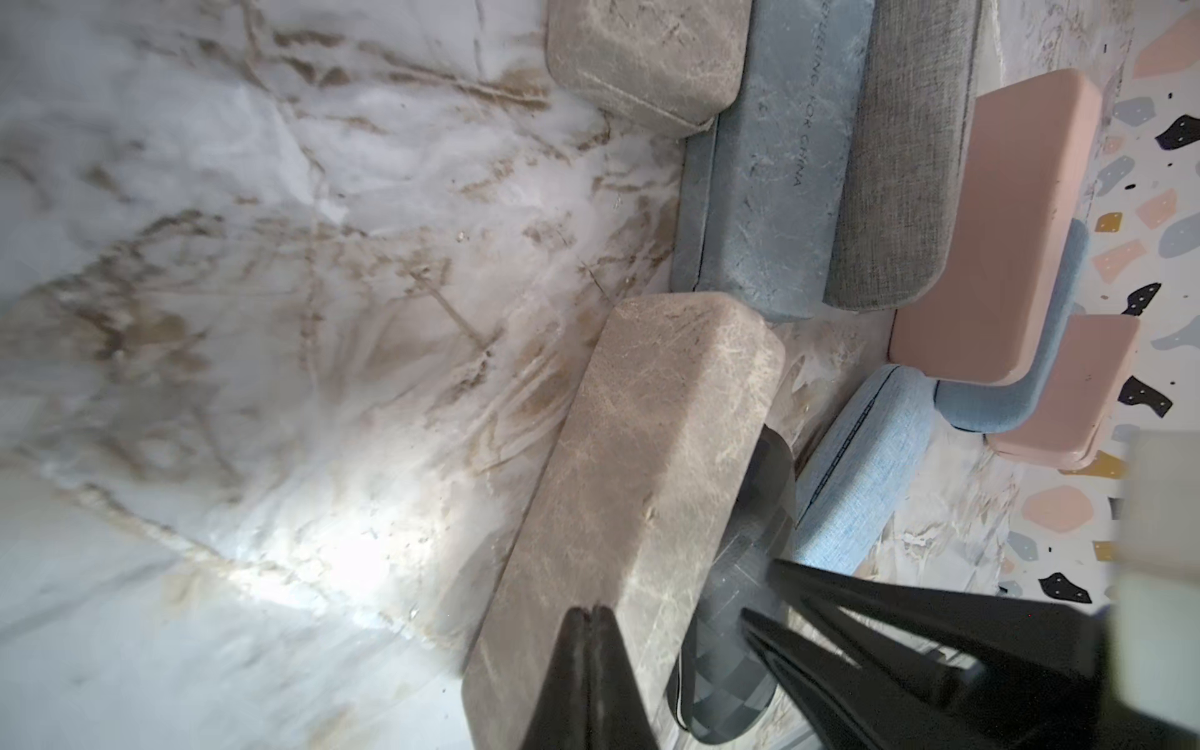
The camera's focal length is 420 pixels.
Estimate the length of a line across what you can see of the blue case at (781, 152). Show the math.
Physical size ≈ 6.7 cm
Endpoints: (691, 137), (846, 164)
Size in the image = √((846 - 691)² + (164 - 137)²) = 157 px
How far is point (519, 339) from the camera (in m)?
0.155
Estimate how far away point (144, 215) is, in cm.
10.2
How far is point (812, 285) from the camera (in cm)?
18.2
